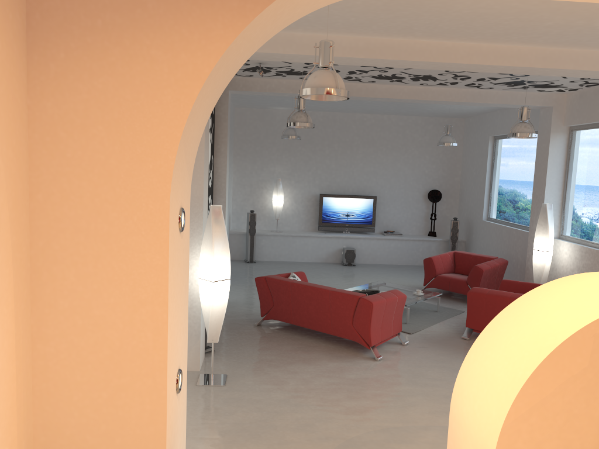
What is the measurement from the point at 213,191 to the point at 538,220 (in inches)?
199

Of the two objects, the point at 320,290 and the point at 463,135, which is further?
the point at 463,135

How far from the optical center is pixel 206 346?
20.0ft

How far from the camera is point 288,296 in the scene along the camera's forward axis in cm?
662

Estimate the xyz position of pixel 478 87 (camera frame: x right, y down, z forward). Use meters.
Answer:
(2.72, -2.09, 7.89)

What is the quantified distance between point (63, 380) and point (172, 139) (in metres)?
1.00

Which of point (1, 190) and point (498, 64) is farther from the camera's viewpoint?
point (498, 64)

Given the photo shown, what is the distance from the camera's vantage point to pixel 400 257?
12139 millimetres

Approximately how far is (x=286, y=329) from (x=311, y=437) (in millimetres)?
2798

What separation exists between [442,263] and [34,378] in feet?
27.0

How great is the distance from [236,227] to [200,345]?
278 inches

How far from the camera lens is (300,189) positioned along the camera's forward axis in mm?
12425

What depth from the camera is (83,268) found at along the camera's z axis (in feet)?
6.26

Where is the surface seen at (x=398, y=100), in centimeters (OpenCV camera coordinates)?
(158, -198, 829)

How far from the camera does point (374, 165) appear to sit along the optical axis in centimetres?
1246

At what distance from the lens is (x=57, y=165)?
186cm

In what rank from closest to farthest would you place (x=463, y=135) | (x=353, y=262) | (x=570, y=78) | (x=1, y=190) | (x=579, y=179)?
(x=1, y=190) → (x=570, y=78) → (x=579, y=179) → (x=353, y=262) → (x=463, y=135)

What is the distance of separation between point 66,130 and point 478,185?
10.8 m

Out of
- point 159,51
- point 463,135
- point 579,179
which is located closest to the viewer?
point 159,51

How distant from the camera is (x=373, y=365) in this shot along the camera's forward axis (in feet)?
19.2

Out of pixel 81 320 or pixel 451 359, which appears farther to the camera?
pixel 451 359

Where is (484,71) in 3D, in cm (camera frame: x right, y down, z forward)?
(201, -166, 564)

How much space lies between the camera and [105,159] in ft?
6.13
